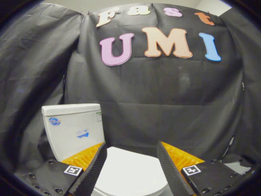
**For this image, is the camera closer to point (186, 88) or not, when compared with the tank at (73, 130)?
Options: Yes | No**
No

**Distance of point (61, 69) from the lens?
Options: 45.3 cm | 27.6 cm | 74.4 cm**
74.4 cm

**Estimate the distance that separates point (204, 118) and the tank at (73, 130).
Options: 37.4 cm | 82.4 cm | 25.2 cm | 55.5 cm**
82.4 cm

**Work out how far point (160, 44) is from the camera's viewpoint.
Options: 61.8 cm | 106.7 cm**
61.8 cm

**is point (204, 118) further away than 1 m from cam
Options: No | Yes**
No

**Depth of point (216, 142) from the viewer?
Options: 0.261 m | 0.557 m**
0.557 m

